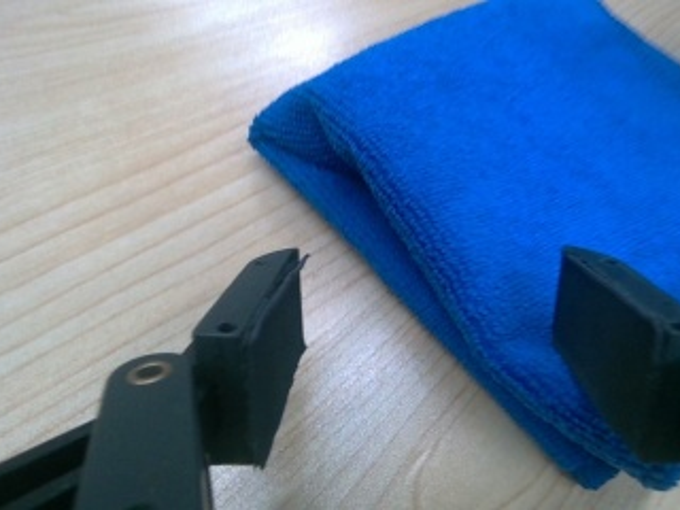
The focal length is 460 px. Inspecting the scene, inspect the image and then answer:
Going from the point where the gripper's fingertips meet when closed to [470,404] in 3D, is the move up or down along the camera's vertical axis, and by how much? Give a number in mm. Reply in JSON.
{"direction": "down", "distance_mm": 31}

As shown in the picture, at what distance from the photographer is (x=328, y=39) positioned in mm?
200

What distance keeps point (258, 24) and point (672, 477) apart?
0.212 metres

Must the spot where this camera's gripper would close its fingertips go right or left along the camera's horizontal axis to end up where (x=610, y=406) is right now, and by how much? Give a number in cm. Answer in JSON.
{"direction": "right", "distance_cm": 2.5}

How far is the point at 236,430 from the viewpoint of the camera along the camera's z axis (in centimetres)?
7.1

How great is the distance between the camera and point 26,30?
0.650 ft

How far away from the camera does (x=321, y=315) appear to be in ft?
0.424

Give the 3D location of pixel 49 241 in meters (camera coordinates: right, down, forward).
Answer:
(-0.084, -0.004, 0.143)

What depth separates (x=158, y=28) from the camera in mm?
201

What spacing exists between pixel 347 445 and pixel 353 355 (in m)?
0.022

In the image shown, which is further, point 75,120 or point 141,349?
point 75,120

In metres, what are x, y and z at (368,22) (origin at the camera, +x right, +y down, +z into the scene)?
(0.013, -0.105, 0.207)

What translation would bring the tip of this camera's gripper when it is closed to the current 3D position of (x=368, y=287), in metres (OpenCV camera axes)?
(-0.012, 0.002, 0.022)

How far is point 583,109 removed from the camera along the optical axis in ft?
0.497

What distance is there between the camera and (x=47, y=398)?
4.65 inches

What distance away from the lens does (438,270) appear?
105mm

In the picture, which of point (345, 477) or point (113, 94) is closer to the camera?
point (345, 477)

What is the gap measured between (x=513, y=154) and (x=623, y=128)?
0.050 m

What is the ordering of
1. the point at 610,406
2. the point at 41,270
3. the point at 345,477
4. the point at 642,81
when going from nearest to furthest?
the point at 610,406
the point at 345,477
the point at 41,270
the point at 642,81

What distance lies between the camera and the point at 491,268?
9.6 cm

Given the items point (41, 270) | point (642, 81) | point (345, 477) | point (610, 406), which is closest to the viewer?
point (610, 406)

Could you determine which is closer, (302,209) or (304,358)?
(304,358)

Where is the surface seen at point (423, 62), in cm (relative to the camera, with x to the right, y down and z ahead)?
(2.7, -6.1, 14.5)

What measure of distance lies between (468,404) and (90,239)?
0.118 m

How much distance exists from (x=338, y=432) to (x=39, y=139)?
141 mm

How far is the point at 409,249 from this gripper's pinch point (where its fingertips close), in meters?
0.020

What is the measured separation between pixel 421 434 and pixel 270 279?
5.7 cm
